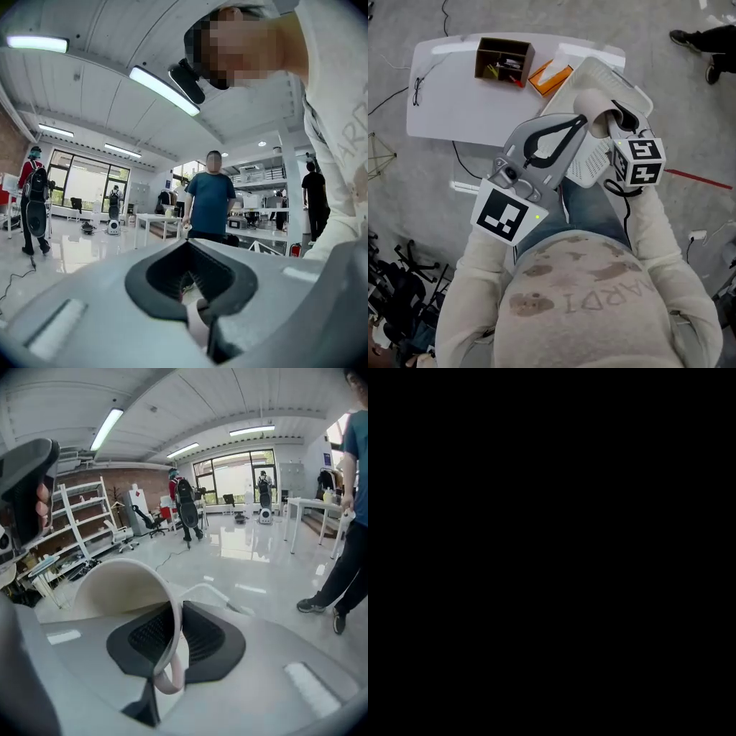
Q1. How far is the spot at pixel (88,556) from me, looking through this camera?
A1. 2.11 metres

Q2. The spot at pixel (138,476): less than 2.1 metres from camera? Yes or no?
A2. No

Q3. Looking at this photo, what's the depth of the spot at pixel (204,456)?
A3. 3.70 metres

